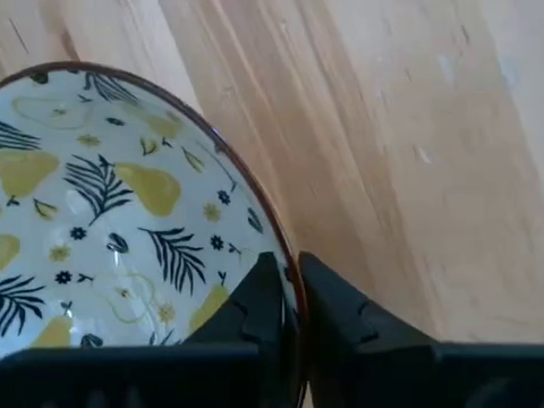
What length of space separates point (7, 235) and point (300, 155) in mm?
108

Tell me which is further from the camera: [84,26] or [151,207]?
[84,26]

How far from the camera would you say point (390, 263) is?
0.405 ft

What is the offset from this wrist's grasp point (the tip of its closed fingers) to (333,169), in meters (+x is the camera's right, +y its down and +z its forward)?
(0.015, -0.031, 0.014)

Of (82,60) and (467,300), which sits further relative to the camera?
(82,60)

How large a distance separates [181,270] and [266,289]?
53 mm

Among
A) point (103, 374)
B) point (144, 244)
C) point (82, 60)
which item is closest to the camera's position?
point (103, 374)

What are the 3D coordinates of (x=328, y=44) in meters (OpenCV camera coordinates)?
(0.018, -0.050, 0.116)

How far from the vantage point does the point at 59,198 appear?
0.412ft

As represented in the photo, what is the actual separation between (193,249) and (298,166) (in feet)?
0.149

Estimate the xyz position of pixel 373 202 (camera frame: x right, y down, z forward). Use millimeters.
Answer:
(33, -1, 121)

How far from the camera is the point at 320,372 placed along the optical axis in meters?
0.075

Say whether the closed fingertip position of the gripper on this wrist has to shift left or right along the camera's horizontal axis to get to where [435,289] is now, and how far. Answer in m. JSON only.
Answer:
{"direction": "right", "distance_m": 0.047}

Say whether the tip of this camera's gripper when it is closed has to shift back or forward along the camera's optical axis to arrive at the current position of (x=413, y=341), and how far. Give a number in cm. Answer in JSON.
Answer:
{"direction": "back", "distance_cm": 5.1}

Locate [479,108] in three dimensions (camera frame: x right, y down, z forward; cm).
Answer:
(5.9, -2.7, 10.7)

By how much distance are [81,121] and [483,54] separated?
0.118 m

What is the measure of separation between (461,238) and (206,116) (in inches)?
3.75

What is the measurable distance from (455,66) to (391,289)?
7.2 centimetres

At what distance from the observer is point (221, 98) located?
13.1 centimetres

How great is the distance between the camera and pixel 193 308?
4.86 inches

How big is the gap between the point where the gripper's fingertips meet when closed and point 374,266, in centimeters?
3.3

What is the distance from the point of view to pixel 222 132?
13.4 cm

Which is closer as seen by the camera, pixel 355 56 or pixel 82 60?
pixel 355 56

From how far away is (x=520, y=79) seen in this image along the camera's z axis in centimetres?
10.2

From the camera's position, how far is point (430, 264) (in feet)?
0.392

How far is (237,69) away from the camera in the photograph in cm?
12.8

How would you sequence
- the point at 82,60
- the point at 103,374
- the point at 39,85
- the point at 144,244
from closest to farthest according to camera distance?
the point at 103,374, the point at 39,85, the point at 144,244, the point at 82,60
